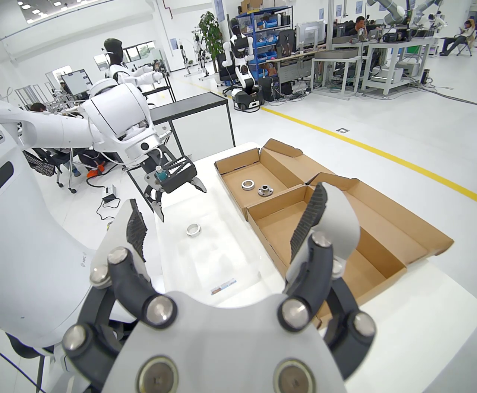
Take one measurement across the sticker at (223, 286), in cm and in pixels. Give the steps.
Physical span ≈ 6.8 cm
Endpoints: (210, 293), (236, 280)
Span in pixels = √((236 - 210)² + (293 - 280)²) = 29 px
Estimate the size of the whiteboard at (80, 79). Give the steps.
Physical span ≈ 49.6 cm
Endpoints: (67, 86), (88, 76)
Span in pixels = √((88 - 67)² + (86 - 76)²) = 23 px
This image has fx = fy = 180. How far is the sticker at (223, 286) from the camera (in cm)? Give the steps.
Distance = focal length × physical span / span in pixels = 180 × 6.8 / 29 = 42.2 cm
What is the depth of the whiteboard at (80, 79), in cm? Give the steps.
Distance = focal length × physical span / span in pixels = 180 × 49.6 / 23 = 388.2 cm
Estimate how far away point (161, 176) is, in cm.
29.9
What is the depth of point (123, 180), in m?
2.288
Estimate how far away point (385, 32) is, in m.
3.138
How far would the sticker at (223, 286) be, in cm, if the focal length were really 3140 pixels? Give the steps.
Distance = focal length × physical span / span in pixels = 3140 × 6.8 / 29 = 736.3 cm
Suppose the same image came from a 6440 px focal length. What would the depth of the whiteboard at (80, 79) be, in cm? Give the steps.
Distance = focal length × physical span / span in pixels = 6440 × 49.6 / 23 = 13888.0 cm
